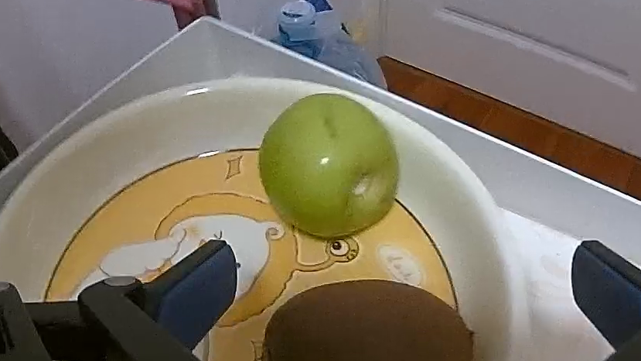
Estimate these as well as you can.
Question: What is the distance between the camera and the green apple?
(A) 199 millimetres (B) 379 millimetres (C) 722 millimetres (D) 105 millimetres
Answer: A

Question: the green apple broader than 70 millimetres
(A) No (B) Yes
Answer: A

